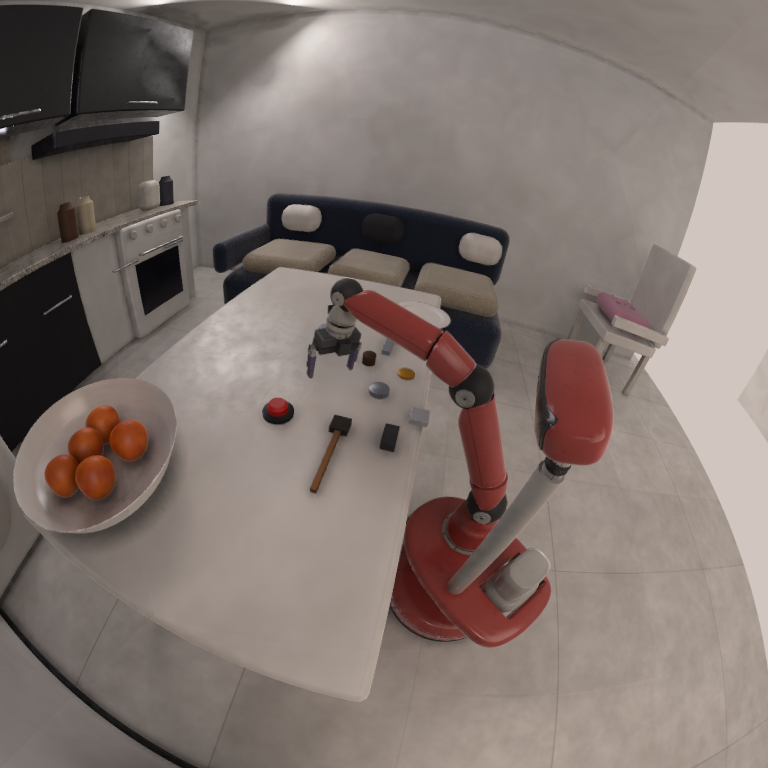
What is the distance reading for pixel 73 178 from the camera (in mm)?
1445

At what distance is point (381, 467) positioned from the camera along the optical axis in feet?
2.37

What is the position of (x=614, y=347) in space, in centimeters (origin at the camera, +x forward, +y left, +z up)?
(294.5, -239.2, 37.9)

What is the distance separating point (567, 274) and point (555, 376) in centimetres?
314.9

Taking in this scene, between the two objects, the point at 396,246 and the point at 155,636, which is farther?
the point at 396,246

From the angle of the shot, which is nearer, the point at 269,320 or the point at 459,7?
the point at 269,320

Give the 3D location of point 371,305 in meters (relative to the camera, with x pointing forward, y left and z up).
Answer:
(0.704, 0.026, 0.166)

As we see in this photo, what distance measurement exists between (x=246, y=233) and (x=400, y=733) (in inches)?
130.45

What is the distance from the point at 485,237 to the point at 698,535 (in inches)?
108.57

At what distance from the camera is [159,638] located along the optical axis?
2.689 feet

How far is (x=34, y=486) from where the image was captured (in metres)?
0.43

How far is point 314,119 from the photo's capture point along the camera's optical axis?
246.6 cm

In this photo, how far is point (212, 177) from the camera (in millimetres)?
2925

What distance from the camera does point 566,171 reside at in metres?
2.32

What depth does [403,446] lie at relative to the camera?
0.78 m

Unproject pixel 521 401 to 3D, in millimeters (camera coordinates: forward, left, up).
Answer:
(2300, -988, -126)

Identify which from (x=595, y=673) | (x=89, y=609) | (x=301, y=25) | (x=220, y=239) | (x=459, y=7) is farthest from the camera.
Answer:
(x=220, y=239)

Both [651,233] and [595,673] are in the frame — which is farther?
[651,233]

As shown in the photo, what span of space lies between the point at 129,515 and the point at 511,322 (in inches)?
137.52

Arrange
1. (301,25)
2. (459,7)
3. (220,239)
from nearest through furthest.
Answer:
(459,7), (301,25), (220,239)

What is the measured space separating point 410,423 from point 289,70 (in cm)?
349.4

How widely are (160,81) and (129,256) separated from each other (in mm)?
1553

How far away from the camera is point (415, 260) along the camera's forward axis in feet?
9.18
